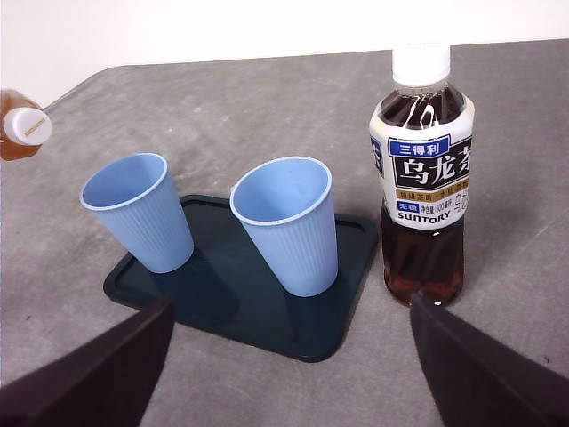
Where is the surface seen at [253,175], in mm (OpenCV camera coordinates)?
(-33, -32, 345)

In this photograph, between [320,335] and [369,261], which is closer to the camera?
[320,335]

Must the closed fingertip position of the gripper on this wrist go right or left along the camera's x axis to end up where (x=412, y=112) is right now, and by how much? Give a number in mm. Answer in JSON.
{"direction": "right", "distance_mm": 66}

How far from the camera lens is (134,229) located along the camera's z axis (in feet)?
1.221

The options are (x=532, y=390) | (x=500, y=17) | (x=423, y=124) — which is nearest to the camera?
(x=532, y=390)

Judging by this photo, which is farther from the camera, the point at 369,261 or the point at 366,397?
the point at 369,261

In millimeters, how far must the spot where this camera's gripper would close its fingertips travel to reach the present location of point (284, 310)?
242

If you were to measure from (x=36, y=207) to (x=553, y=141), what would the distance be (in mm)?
683

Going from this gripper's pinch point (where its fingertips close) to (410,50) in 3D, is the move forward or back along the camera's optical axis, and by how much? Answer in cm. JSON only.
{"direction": "forward", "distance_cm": 9.1}

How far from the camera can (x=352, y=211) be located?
17.15 inches

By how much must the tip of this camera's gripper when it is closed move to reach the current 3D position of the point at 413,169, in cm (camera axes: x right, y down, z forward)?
(7.1, -5.5, 11.3)

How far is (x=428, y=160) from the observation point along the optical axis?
22.9cm

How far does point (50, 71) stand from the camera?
1.000 m

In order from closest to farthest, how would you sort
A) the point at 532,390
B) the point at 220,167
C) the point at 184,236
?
the point at 532,390 < the point at 184,236 < the point at 220,167

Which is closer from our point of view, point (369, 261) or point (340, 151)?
point (369, 261)

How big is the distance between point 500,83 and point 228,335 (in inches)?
19.06

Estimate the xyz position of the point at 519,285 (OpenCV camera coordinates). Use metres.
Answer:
(0.186, 0.059, 0.329)

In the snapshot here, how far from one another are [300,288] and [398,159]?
16.3 cm

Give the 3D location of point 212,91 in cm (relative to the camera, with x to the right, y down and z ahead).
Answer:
(-14.9, -22.6, 75.0)

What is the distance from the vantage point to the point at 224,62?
0.842 metres

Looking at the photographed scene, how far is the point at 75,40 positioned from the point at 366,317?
3.123ft

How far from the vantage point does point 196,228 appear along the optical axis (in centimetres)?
47.1

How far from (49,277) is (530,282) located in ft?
1.638

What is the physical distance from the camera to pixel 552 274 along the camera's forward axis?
328mm

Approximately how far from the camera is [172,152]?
2.034 feet

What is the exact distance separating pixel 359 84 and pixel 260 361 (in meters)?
0.465

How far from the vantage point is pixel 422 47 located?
0.698ft
